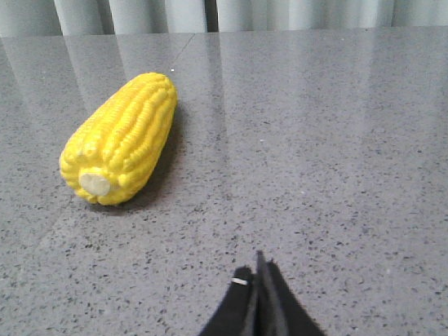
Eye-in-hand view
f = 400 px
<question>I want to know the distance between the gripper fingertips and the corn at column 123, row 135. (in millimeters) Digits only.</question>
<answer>157</answer>
